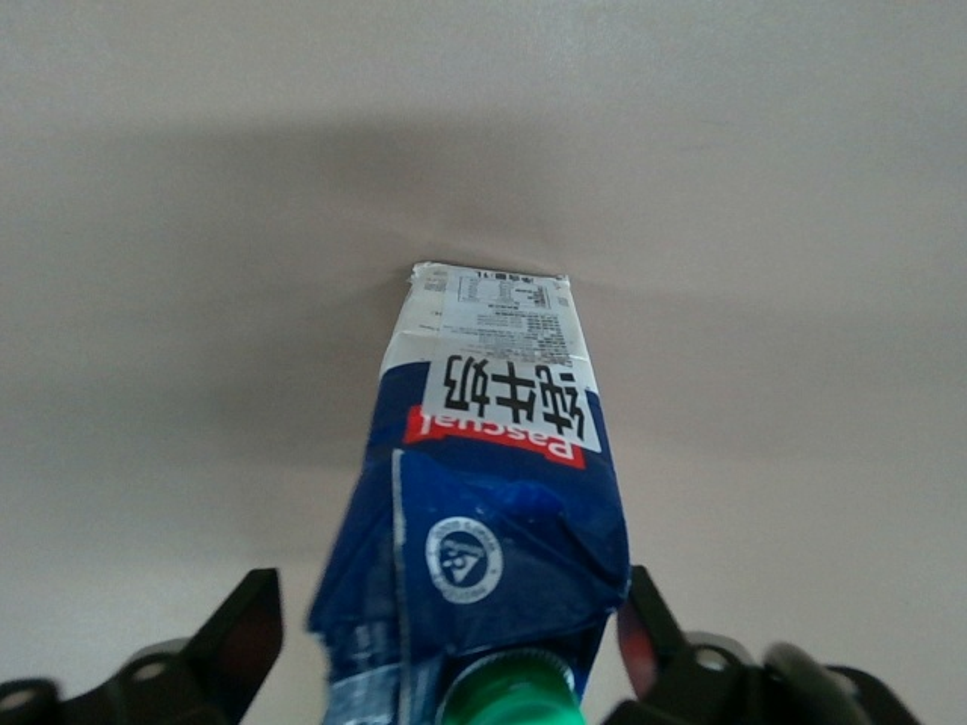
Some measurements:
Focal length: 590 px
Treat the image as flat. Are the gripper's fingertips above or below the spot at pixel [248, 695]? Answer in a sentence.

The gripper's fingertips appear above the spot at pixel [248, 695] in the image.

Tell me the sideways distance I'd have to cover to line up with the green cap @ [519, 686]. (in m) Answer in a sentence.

With respect to the gripper tips, the lateral displacement of the green cap @ [519, 686] is 0.017 metres right.

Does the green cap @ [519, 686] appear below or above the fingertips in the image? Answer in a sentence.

In the image, the green cap @ [519, 686] is below the fingertips.

